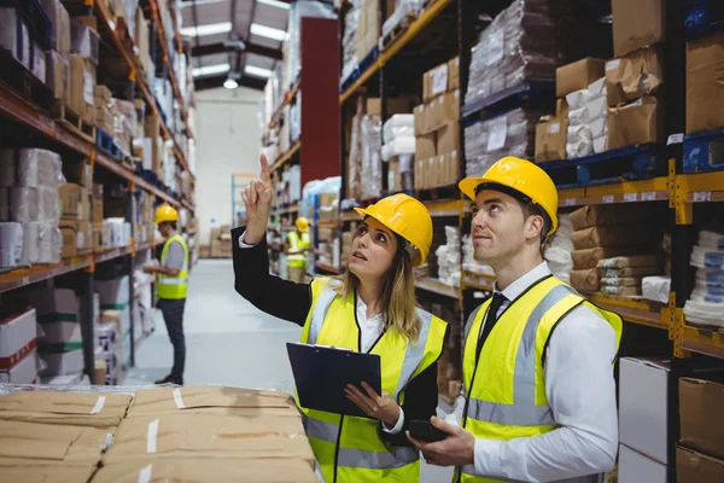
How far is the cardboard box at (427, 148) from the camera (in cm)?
538.3
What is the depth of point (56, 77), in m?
3.555
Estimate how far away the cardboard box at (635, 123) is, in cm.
282.0
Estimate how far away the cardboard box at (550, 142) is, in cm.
356.6
